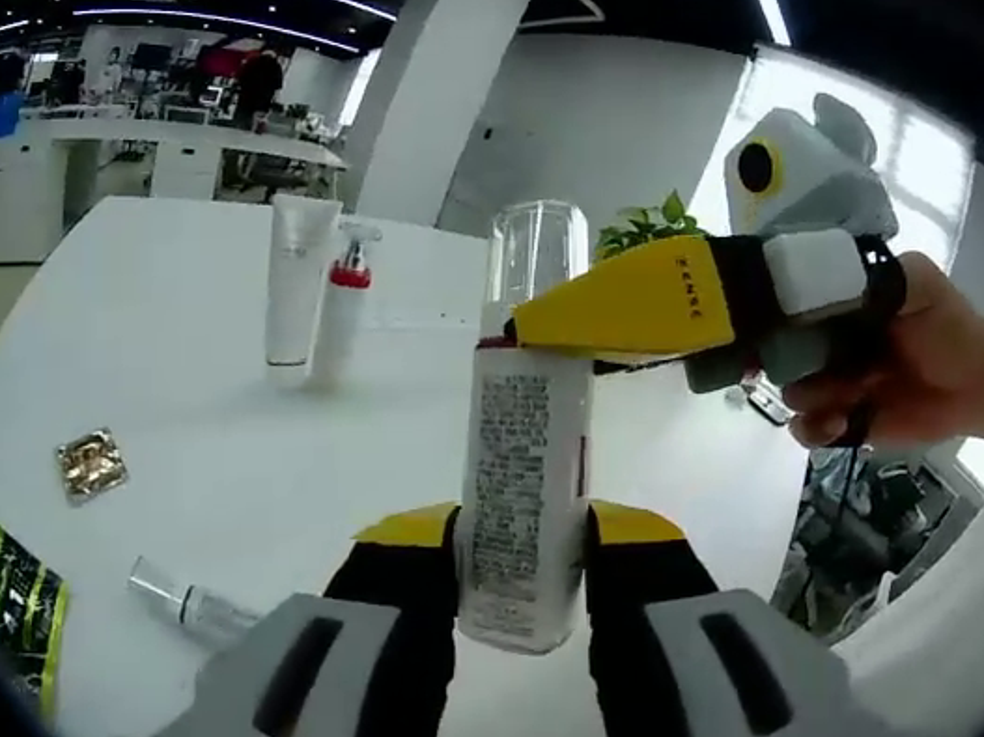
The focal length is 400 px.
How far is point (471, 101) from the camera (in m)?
2.542
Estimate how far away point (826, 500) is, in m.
1.027
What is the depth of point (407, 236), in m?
1.015
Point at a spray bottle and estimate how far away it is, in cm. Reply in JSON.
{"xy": [521, 487], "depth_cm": 9.5}
